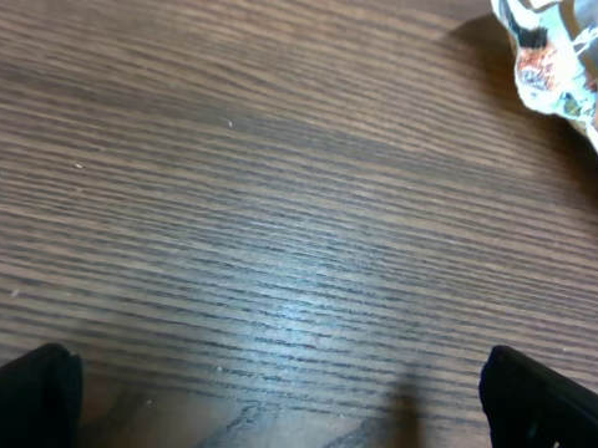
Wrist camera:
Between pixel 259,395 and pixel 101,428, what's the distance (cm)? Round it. 4 cm.
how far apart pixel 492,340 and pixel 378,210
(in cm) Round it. 5 cm.
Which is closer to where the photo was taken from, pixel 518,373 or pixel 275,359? Pixel 518,373.
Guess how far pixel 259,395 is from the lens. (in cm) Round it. 11 cm.
